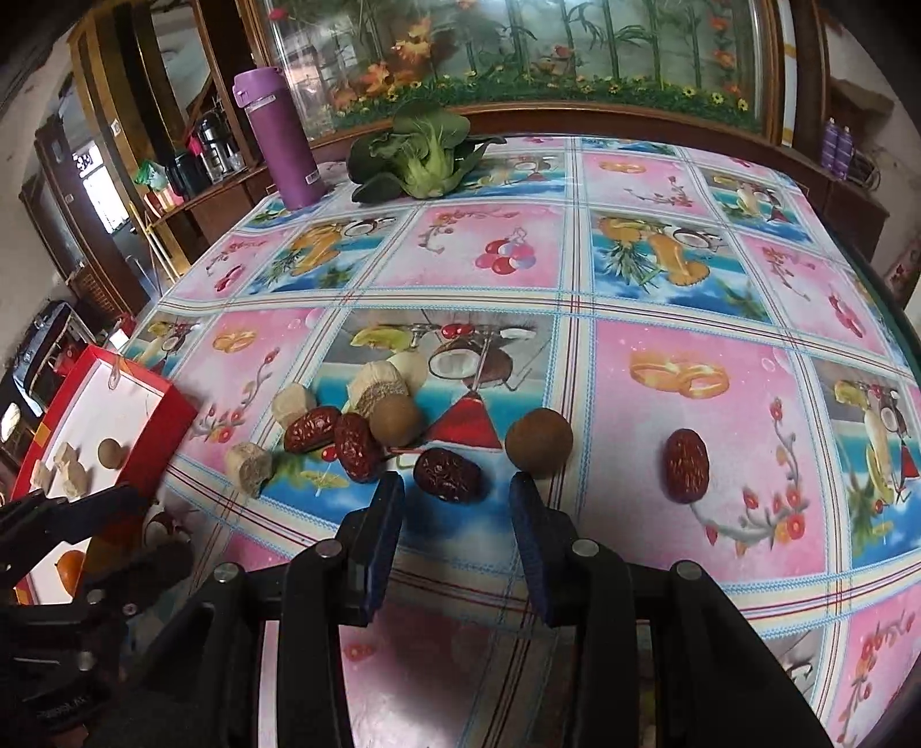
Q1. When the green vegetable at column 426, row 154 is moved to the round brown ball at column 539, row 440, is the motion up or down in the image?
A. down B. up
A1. A

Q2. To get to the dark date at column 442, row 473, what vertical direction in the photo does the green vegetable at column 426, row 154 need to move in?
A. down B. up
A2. A

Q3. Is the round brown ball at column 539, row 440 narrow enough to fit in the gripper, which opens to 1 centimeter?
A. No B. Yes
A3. A

